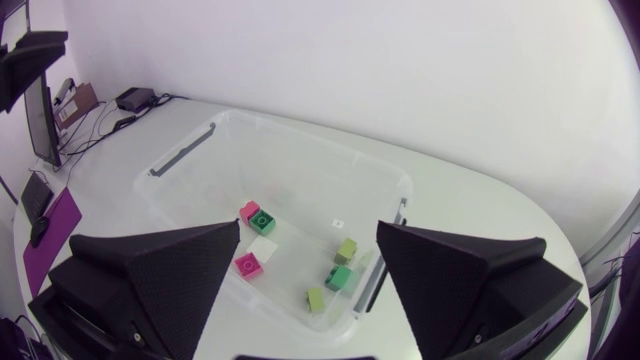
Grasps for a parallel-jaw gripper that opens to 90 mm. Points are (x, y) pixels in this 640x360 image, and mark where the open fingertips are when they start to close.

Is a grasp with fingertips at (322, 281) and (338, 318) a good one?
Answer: No

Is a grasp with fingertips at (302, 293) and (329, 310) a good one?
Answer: Yes

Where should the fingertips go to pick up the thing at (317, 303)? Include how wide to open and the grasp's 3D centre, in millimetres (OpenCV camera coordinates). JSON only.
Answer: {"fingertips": [[301, 305], [329, 299]], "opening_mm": 41, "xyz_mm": [6, 190, 283]}

